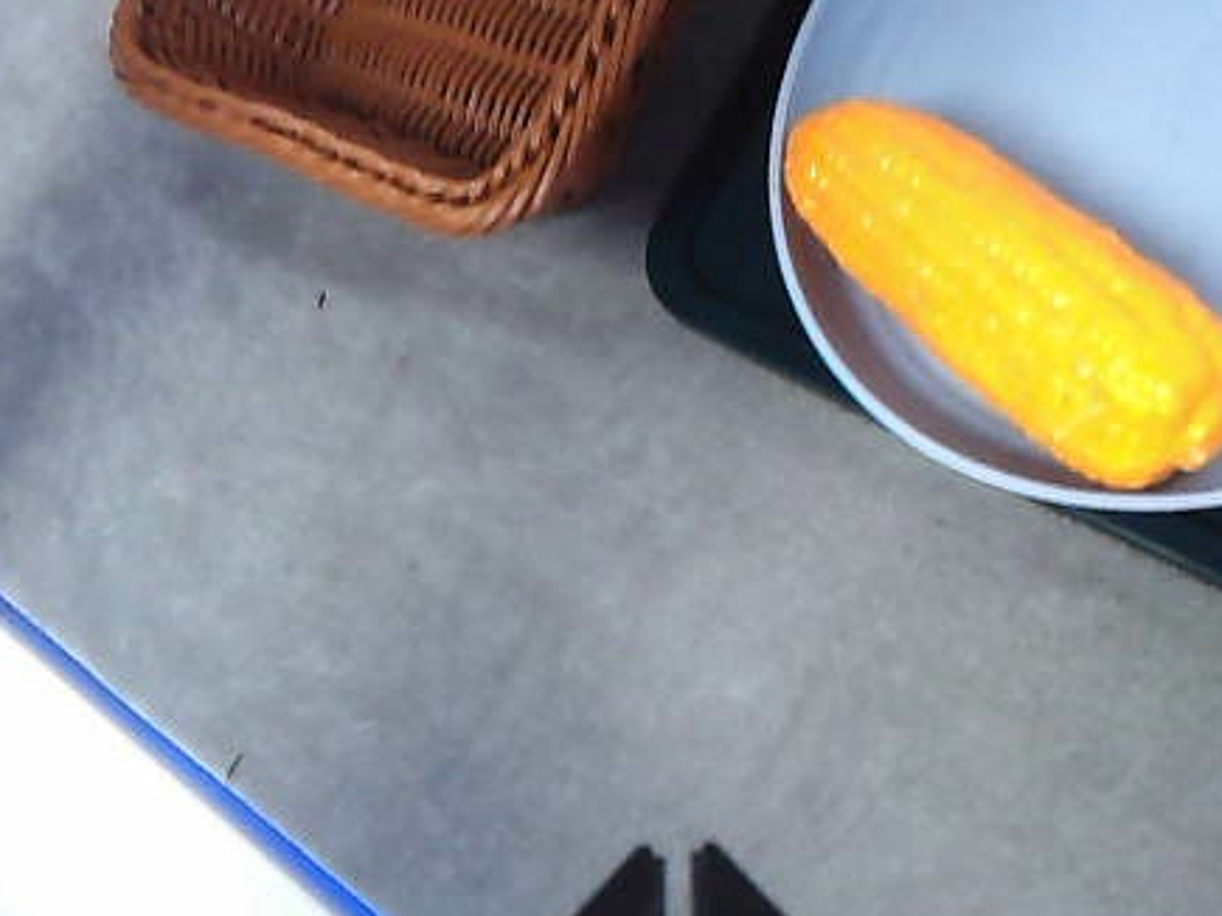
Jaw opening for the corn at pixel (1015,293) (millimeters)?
around 46 millimeters
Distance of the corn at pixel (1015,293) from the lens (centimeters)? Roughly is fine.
around 29 centimeters
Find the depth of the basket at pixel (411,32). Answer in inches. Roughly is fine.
around 17 inches
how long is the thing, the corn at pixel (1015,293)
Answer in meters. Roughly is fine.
around 0.13 meters
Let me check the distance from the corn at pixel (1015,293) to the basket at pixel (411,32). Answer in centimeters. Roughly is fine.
around 25 centimeters
